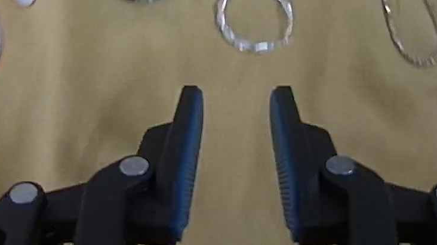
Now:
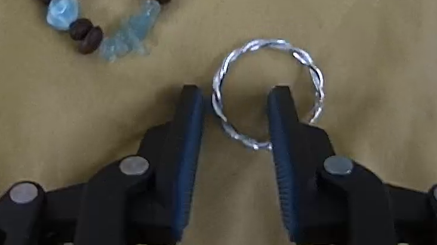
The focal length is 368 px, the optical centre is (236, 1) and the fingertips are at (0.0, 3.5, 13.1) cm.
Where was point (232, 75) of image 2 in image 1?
[231, 7]
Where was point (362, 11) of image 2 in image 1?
out of view
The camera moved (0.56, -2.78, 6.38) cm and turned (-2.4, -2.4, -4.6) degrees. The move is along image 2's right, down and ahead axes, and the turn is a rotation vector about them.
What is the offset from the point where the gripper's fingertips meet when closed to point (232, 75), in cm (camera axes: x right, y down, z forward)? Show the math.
Match in image 1: (231, 7)
Lens distortion: small
With the camera's turn undone = (231, 7) rotated by (2.4, 2.4, 4.6) degrees = (247, -8)
Parallax in y = -8 - 75 = -83 px
Pixels from centre = -8 - 1 = -9 px
Depth = (focal length × move down - pixels from centre × move ahead) / parallax = (368 × (-2.78) - (-9) × 6.38) / (-83) = (-1023.04 - (-57.42)) / (-83) = -965.62 / (-83) = 11.6 cm
Right of the camera = (x - centre x) × depth / focal length = (232 - 236) × 11.6 / 368 = -0.1 cm
Down from the camera = (y - centre y) × depth / focal length = (75 - 1) × 11.6 / 368 = 2.3 cm
From the fingertips = (right, down, depth) - fingertips = (-0.1, 2.3, 11.6) - (0.0, 3.5, 13.1) = (-0.1, -1.2, -1.5) cm
Is that point where the fingertips would close? maybe
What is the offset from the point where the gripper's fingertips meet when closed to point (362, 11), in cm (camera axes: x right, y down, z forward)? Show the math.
Match in image 1: out of view, so can't triangulate
Estimated depth ≈ 13.7 cm
Right of the camera ≈ 4.9 cm
Down from the camera ≈ 0.4 cm
From the fingertips = (right, down, depth) - fingertips = (4.9, 0.4, 13.7) - (0.0, 3.5, 13.1) = (4.9, -3.1, 0.6) cm
Is that point where the fingertips would close? no
